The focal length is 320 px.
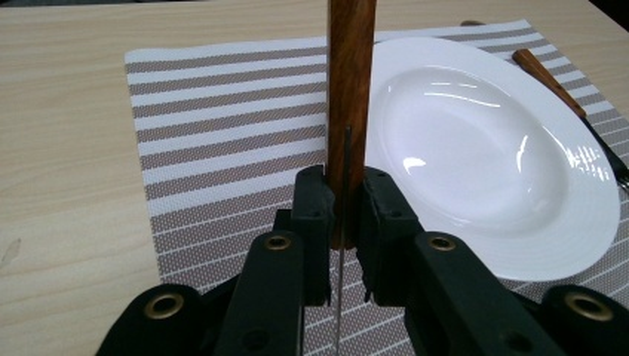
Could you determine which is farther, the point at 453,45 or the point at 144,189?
the point at 453,45

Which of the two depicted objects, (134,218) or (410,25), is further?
(410,25)

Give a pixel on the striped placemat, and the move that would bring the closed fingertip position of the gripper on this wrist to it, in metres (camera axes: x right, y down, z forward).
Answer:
(224, 134), offset (-0.075, -0.038, 0.120)

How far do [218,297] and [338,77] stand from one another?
0.059m

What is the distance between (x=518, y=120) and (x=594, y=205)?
86 millimetres

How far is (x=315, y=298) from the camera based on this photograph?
79 millimetres

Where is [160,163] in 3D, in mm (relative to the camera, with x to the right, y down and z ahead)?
(-100, -9, 211)

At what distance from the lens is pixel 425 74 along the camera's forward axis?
26.9cm

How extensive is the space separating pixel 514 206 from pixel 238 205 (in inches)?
7.65

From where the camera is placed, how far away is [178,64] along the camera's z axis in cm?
26.0

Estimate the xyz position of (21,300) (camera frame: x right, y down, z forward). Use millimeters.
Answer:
(-145, 61, 159)

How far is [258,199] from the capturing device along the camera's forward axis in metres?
0.210

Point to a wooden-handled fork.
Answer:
[548, 77]

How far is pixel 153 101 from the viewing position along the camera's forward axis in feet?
0.776

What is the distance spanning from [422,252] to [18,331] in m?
0.192

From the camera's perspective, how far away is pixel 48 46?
247 millimetres

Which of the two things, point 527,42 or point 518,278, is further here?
point 527,42

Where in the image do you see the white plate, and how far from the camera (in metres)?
(481,149), 0.258 metres

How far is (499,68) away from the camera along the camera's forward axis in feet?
0.908

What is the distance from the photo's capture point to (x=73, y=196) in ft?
0.622

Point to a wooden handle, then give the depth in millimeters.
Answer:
(352, 89), 82 millimeters
